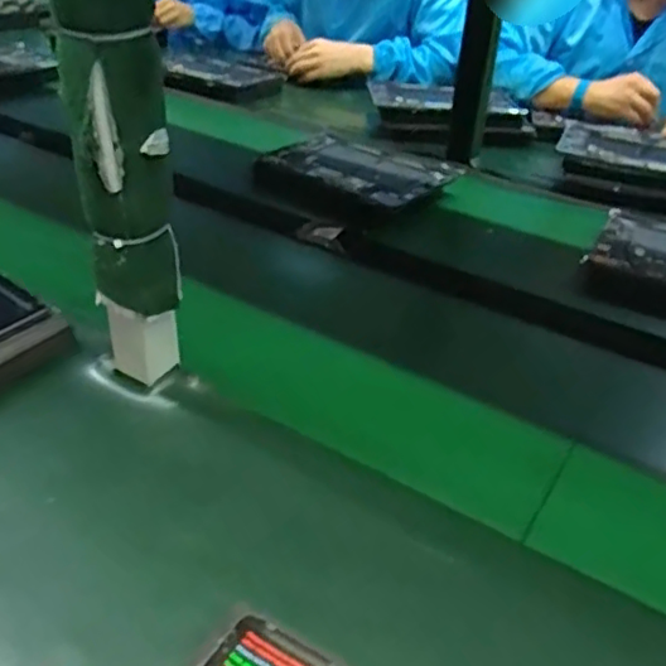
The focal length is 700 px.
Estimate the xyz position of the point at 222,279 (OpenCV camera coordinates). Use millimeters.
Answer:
(-166, -81, 1059)

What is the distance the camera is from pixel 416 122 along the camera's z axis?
118.7 centimetres

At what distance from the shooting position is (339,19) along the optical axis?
156.6cm

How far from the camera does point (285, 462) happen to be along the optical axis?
0.541 metres

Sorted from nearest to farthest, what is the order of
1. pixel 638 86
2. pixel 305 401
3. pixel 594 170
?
pixel 305 401
pixel 594 170
pixel 638 86

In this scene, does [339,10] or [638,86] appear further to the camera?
[339,10]

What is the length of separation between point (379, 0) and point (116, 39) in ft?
3.880

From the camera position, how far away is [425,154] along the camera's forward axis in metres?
1.117

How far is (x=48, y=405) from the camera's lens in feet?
1.964

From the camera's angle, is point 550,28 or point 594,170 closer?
point 594,170

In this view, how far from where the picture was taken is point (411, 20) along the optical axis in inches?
57.13

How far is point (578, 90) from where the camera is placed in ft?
4.126

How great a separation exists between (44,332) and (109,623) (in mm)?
297

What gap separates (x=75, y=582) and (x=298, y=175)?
0.689m

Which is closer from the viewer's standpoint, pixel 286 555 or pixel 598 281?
pixel 286 555

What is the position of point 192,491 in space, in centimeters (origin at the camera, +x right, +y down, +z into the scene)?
(-10.4, 11.7, 52.3)

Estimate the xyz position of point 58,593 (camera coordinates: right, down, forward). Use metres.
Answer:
(-0.180, 0.171, 0.463)

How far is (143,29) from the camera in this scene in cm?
46.4

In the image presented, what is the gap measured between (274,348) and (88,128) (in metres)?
0.266

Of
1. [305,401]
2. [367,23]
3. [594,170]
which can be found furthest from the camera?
[367,23]

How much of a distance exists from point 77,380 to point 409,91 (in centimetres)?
92.6

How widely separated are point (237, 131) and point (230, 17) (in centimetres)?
57.4

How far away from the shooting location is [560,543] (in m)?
0.515
